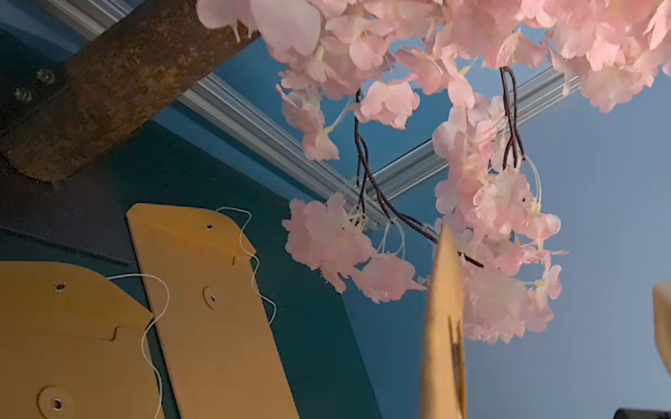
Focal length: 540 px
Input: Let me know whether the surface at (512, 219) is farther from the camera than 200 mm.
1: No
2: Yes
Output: 2
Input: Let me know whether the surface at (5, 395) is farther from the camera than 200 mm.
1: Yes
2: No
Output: 1
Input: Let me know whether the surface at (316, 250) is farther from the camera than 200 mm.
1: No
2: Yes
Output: 2
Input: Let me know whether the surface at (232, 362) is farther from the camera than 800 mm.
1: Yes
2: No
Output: 2
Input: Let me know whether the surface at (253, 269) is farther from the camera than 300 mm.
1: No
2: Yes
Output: 2
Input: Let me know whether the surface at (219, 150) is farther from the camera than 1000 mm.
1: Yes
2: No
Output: 2
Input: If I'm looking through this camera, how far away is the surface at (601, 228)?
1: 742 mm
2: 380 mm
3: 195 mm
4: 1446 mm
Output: 1
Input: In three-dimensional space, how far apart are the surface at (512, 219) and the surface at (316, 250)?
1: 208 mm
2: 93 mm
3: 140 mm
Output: 3
